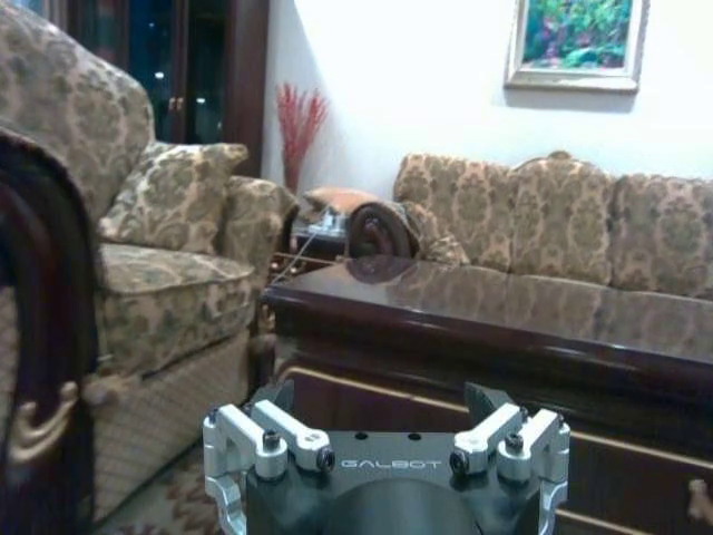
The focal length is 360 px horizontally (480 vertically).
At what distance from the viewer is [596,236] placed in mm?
2093

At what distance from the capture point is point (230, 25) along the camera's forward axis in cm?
254.7

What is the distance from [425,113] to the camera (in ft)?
8.660

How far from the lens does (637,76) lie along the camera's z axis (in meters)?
2.284

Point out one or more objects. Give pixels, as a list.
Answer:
- table (501, 307)

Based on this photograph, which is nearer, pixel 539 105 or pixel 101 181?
pixel 101 181

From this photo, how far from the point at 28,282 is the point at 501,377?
79.5 cm

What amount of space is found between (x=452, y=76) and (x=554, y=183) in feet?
3.000

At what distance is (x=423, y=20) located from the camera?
261.3cm

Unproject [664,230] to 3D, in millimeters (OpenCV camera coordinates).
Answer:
(1684, -162, 1990)

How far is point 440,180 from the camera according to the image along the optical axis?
7.627 ft

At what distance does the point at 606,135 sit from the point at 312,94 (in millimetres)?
2081

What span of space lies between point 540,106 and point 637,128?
1.949 ft

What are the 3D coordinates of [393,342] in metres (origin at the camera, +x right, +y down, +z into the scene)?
(0.052, 0.085, 0.564)

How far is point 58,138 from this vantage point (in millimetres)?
1191

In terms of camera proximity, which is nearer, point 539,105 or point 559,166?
point 559,166

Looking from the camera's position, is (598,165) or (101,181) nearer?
(101,181)

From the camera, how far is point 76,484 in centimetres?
72.3
